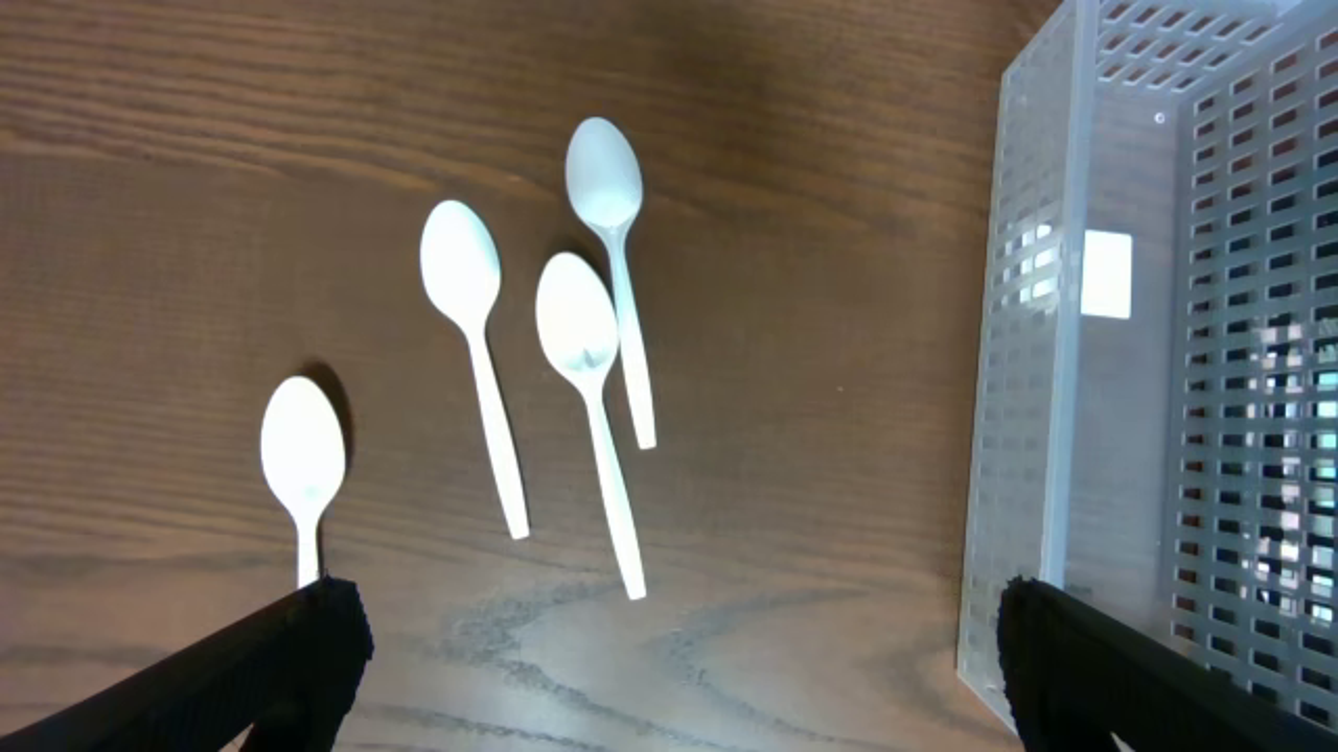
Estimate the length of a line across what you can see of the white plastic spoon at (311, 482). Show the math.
Actual span ≈ 3.3 cm
Edge pixels: (266, 482), (341, 482)
Span in the image = 341 - 266 = 75 px
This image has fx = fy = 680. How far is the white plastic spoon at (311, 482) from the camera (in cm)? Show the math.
Depth = focal length × actual span / span in the image = 680 × 3.3 / 75 = 29.9 cm
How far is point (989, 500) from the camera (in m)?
0.318
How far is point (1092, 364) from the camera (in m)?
0.351
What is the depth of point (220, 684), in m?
0.069
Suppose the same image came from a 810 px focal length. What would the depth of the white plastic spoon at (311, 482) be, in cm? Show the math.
Depth = focal length × actual span / span in the image = 810 × 3.3 / 75 = 35.6 cm
